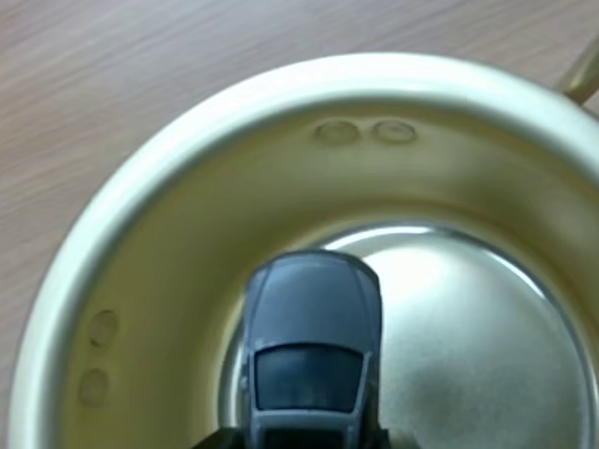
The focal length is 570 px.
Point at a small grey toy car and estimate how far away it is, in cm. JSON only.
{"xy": [310, 363], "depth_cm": 10.2}
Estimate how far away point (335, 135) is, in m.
0.141
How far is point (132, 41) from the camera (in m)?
0.221
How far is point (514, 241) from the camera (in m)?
0.173
